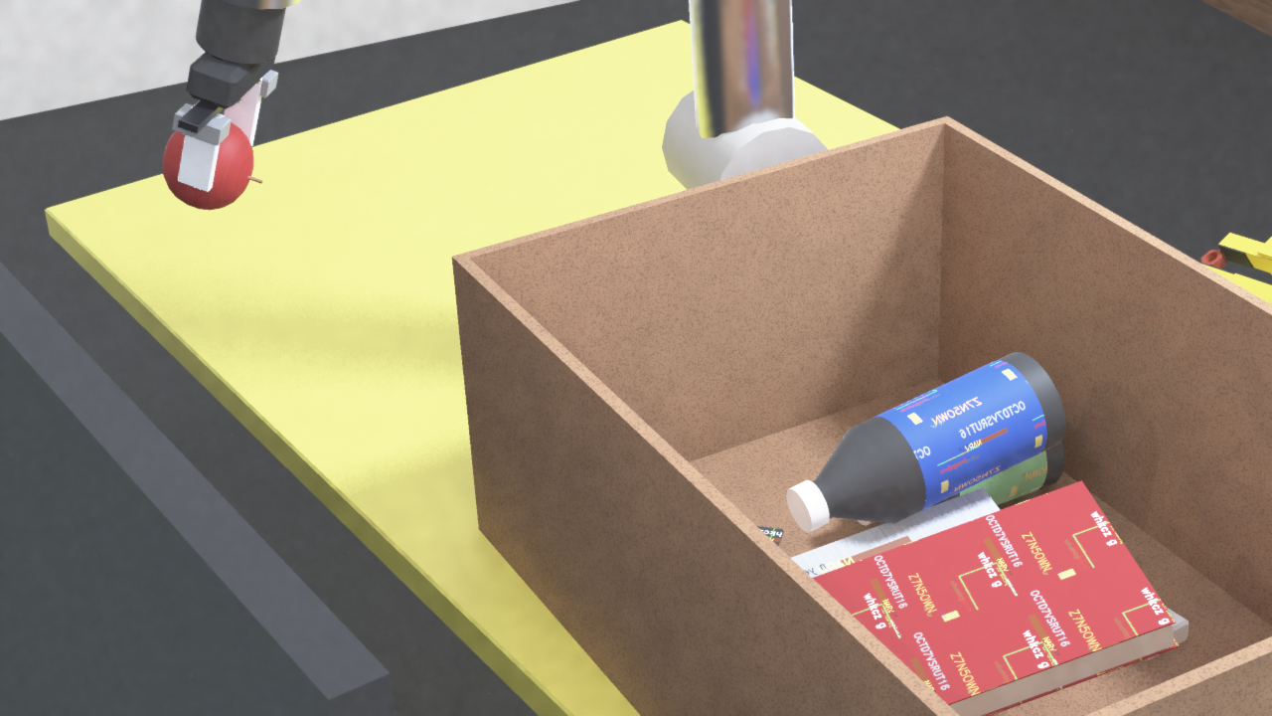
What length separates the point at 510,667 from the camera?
57.14 inches

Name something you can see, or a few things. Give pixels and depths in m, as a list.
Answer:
- bottle (935, 446): 1.383 m
- book (1010, 603): 1.276 m

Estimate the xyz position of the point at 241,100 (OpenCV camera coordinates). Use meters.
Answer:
(-0.269, -0.175, 1.505)

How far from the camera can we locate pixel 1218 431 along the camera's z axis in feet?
4.673

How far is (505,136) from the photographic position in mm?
2156

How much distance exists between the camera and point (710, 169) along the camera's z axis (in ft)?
5.282

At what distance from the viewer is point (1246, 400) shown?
1390 mm

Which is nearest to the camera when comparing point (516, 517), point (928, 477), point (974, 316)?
point (928, 477)

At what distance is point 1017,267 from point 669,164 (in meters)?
0.282

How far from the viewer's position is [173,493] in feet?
2.380

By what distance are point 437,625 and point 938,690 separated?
5.751 feet

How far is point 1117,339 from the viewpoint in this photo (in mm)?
1495

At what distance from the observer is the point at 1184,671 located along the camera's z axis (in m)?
1.396

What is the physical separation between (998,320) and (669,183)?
507 mm

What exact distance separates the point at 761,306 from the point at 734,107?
14.5 cm

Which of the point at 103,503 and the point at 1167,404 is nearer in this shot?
the point at 103,503

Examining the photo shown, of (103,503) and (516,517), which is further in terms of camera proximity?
(516,517)

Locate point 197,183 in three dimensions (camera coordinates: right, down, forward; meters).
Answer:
(-0.291, -0.116, 1.461)
